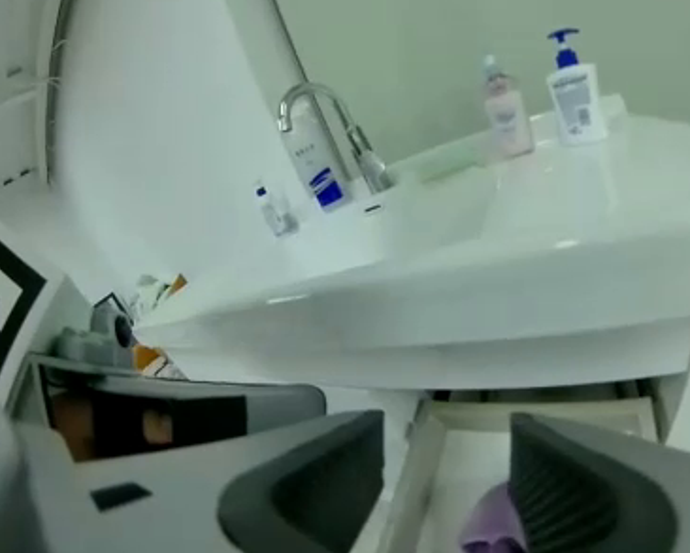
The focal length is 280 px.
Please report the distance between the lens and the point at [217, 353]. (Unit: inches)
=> 18.0 in.
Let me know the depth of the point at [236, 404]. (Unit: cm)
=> 12.0 cm.
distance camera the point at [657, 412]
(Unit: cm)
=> 15.1 cm.
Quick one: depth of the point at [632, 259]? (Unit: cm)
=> 6.9 cm.
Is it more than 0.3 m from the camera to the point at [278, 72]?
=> Yes.
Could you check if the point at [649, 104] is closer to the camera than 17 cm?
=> No.
